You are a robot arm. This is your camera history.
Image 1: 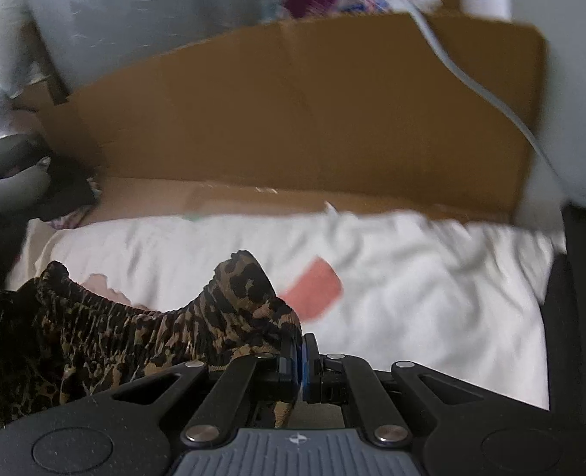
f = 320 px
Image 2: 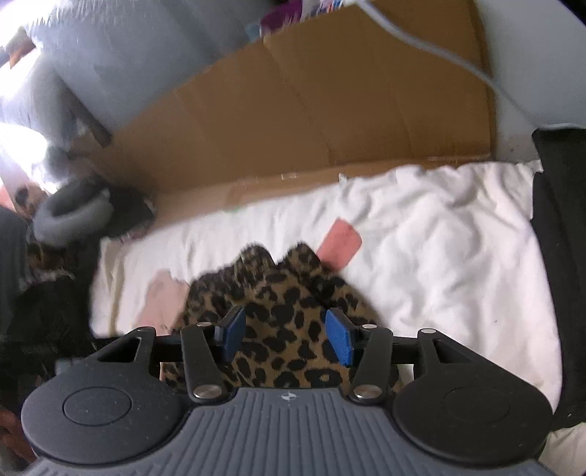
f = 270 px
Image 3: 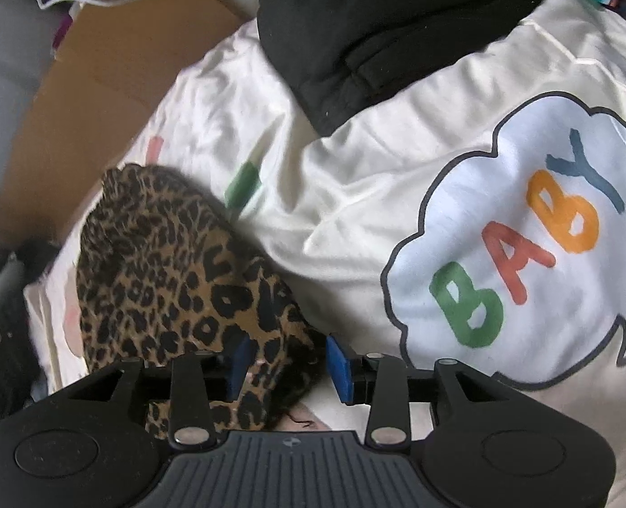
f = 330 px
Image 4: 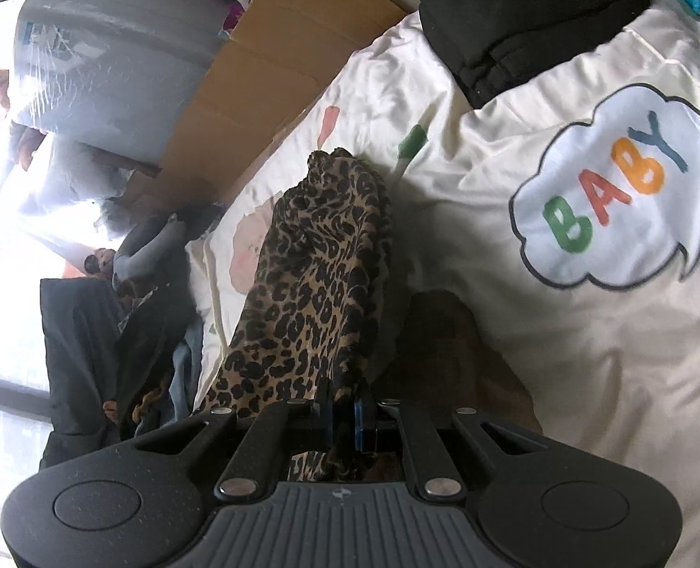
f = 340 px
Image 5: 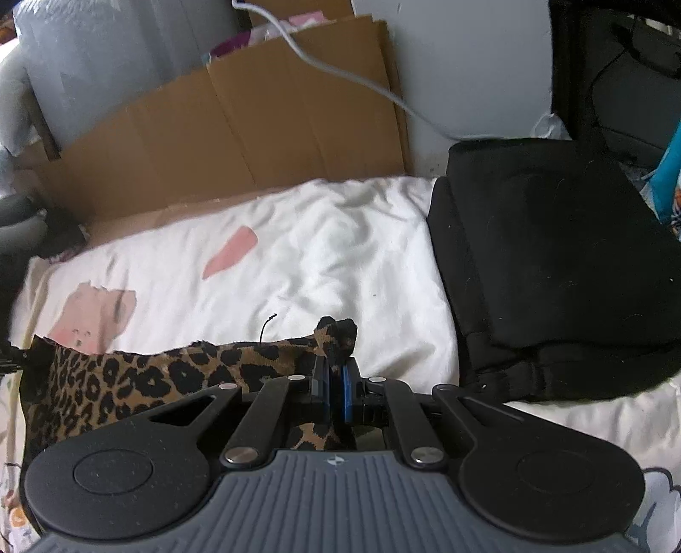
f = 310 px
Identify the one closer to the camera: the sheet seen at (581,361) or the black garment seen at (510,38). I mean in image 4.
the sheet

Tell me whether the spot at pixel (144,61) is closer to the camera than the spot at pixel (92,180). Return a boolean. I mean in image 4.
true

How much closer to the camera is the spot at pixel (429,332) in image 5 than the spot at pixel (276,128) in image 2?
6.1 inches

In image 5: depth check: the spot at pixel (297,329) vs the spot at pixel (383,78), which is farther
the spot at pixel (383,78)

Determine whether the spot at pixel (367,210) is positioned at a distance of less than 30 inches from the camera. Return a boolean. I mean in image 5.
true

